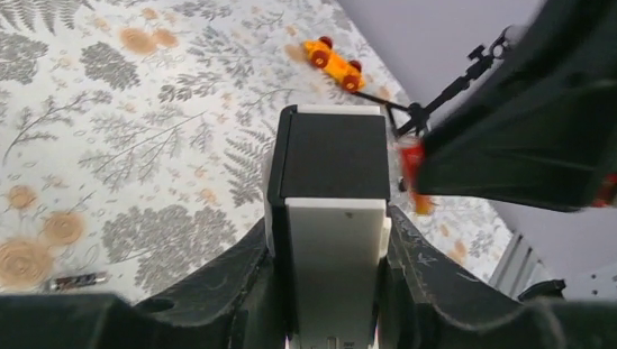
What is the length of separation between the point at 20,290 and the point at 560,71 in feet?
1.232

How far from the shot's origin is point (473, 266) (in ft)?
2.467

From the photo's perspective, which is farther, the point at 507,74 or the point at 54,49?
the point at 54,49

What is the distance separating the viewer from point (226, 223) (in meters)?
0.504

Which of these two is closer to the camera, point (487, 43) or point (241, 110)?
point (241, 110)

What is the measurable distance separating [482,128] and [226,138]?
1.331ft

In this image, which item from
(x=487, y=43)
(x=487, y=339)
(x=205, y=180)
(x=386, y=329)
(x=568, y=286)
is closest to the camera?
(x=487, y=339)

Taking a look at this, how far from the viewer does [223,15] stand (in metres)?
0.691

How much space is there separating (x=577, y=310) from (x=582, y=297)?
0.613m

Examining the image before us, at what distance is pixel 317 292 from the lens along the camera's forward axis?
4.27 inches

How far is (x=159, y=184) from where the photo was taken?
480 mm

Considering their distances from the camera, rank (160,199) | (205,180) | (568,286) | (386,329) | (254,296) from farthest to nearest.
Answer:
(568,286)
(205,180)
(160,199)
(386,329)
(254,296)

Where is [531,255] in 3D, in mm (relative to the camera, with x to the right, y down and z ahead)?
(426, 155, 897)

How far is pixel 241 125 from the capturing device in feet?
1.952

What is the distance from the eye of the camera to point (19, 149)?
0.416m

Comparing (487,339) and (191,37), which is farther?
(191,37)

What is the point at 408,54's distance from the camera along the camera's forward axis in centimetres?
93.1

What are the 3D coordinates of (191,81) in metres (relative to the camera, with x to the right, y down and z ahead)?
(-0.138, -0.111, 0.583)

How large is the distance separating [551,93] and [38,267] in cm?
36.9

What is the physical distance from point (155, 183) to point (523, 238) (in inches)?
28.31

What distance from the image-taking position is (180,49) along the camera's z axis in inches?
23.55

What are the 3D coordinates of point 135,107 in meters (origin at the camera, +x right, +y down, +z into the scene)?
(-0.178, -0.070, 0.511)

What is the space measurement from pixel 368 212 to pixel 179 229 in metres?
0.403
